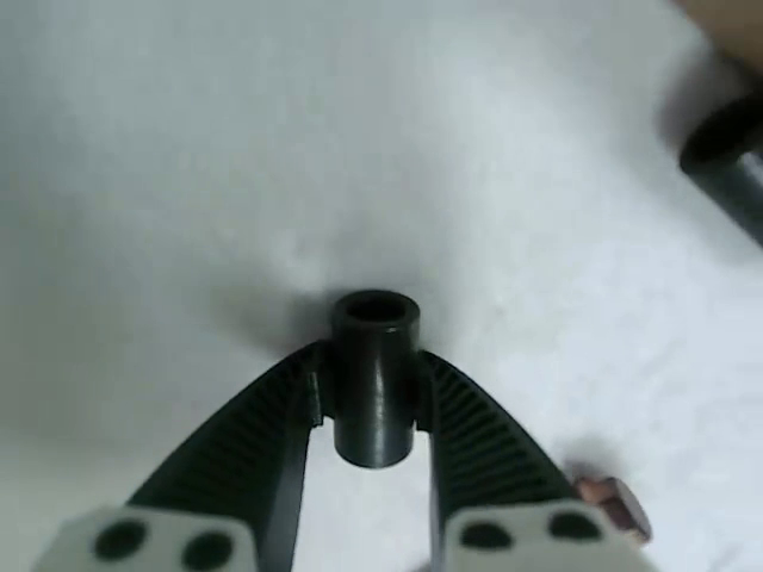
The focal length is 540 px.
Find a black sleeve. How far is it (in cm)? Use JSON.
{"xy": [376, 381], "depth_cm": 12.5}
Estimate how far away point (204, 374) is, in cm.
16.5
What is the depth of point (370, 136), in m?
0.13
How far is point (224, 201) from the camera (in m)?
0.14
